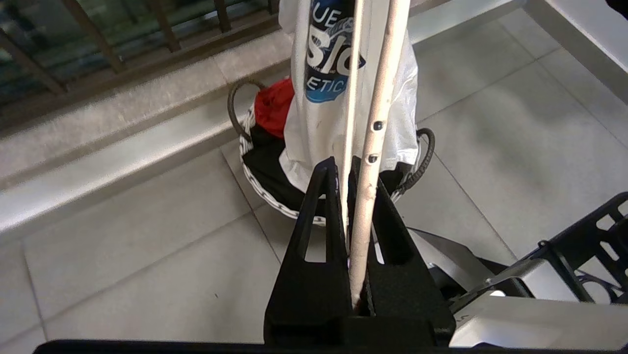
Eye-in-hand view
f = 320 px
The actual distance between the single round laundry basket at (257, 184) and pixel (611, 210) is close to 73 cm.
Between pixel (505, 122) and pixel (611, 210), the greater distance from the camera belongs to pixel (505, 122).
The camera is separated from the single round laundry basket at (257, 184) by 64 cm.
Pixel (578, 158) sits 107 cm from the camera.
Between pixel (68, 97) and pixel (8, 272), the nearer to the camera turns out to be pixel (68, 97).
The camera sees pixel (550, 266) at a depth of 59 cm.
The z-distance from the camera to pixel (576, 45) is 119 cm.
